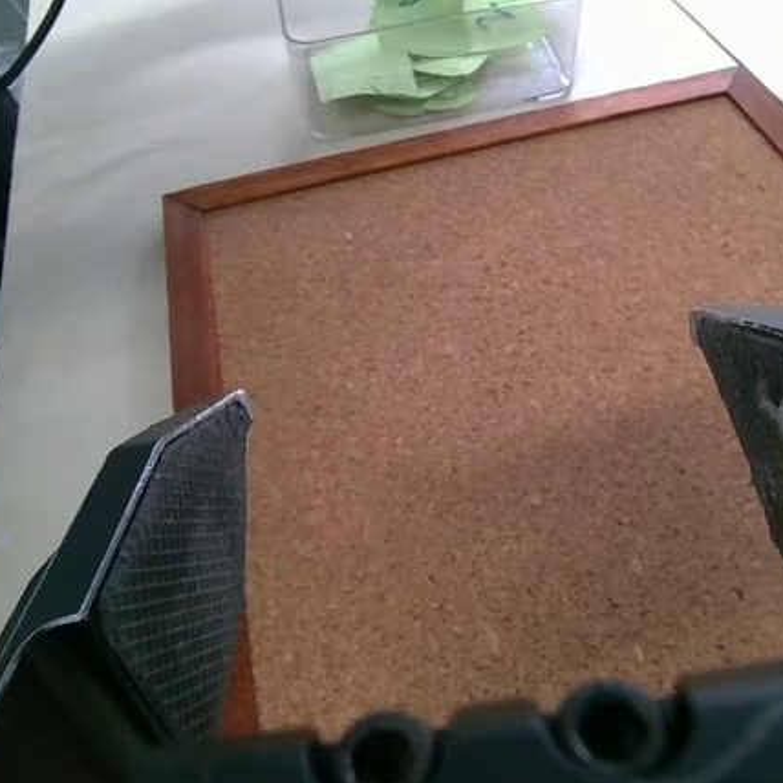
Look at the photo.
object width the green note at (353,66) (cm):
2.8
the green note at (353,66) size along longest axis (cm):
4.9
